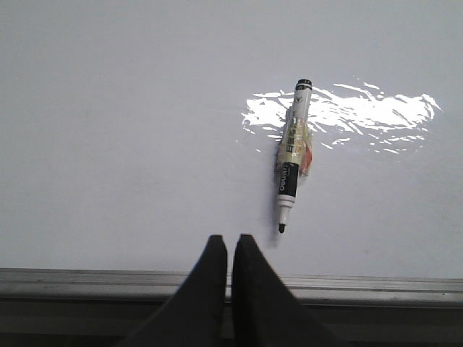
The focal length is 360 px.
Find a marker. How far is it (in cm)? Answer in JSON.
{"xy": [294, 155], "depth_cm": 29.7}
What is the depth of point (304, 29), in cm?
37.8
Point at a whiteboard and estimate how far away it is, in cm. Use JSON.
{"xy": [142, 108], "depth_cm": 33.5}
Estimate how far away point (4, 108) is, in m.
0.329
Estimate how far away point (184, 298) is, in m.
0.077
